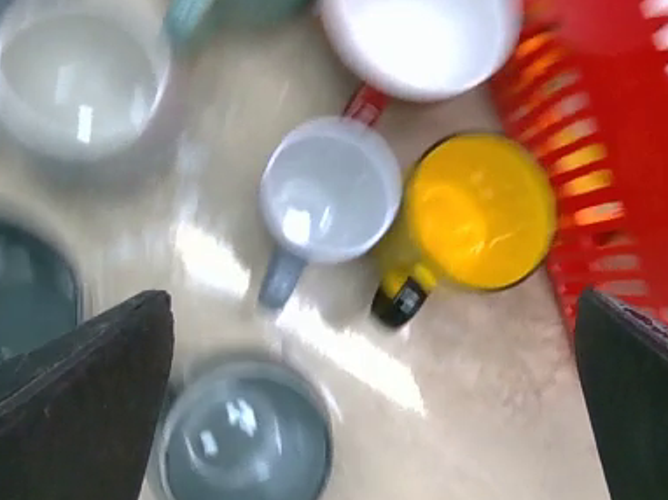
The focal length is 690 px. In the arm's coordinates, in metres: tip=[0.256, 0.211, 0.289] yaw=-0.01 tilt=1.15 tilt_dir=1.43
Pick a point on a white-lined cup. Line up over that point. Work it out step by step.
White-lined cup: at (418, 0)
Where the gripper would land: (265, 359)
Gap right in the image ≈ 0.086 m
Gap up in the image ≈ 0.221 m
Image right, in the arm's axes = (cos(yaw), sin(yaw)) = (cos(-0.01), sin(-0.01)) = (1.000, -0.010)
Image up, in the arm's axes = (-sin(yaw), cos(yaw)) = (0.010, 1.000)
Move = gap right * image right + gap up * image up = 0.086 * (1.000, -0.010) + 0.221 * (0.010, 1.000) = (0.088, 0.220) m
New position = tip + move = (0.256, 0.211) + (0.088, 0.220) = (0.344, 0.431) m
Distance to move = sqrt(0.088^2 + 0.220^2) = 0.237 m
Lined up before the move (within 0.02 m)? 0.237 >= 0.02, so no
